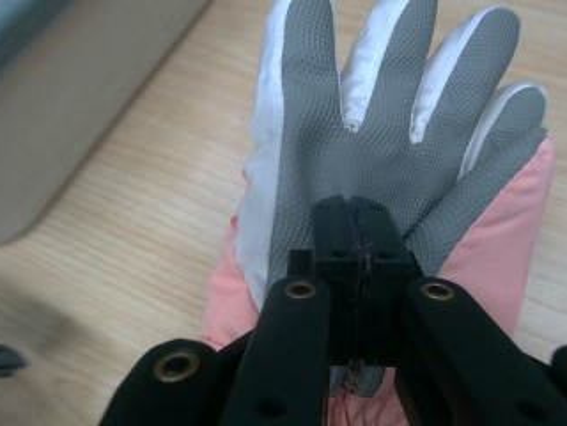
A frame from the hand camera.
Camera-to-point at <112, 354> range?
Options: 8.7 cm | 41.4 cm | 19.0 cm
=> 19.0 cm
The point at <36, 313> is how far from the camera?
Options: 54.7 cm | 20.5 cm | 33.4 cm
=> 20.5 cm
Need depth of the point at <178, 217> from the camera.
Options: 10.4 cm | 21.8 cm
=> 21.8 cm
What's the camera's distance to the point at <135, 302>?
Options: 5.4 cm | 20.0 cm | 2.8 cm | 10.4 cm
=> 20.0 cm
Depth-wise, which is further back, the point at <362, 247> or the point at <277, 331>?
Options: the point at <277, 331> | the point at <362, 247>
=> the point at <362, 247>
What's the spatial distance between the point at <178, 217> and the point at <135, 302>?
Options: 2.6 cm | 5.0 cm
=> 5.0 cm
